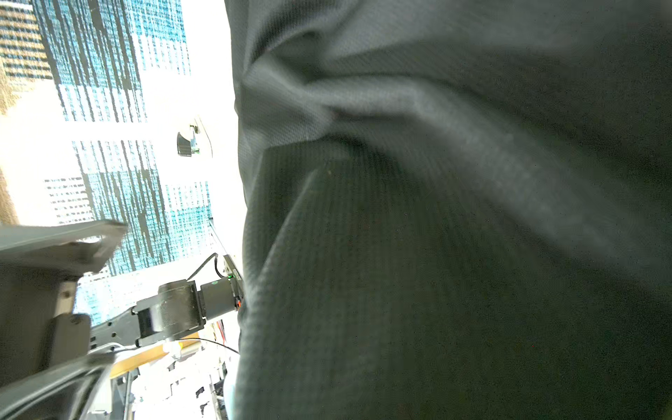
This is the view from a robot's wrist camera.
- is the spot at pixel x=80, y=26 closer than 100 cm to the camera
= yep
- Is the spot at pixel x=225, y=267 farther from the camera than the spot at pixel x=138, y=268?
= nope
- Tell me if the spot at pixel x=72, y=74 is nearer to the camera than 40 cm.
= nope
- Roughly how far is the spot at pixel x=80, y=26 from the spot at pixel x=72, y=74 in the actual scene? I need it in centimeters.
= 9.1
